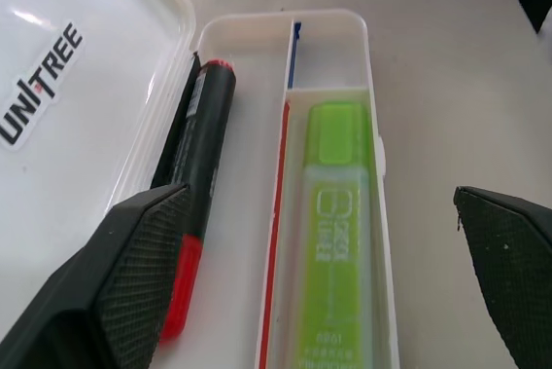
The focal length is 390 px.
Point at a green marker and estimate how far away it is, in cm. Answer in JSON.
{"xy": [332, 347], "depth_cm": 10.9}
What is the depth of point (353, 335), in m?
0.111
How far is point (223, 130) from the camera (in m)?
0.170
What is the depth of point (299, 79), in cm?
19.4
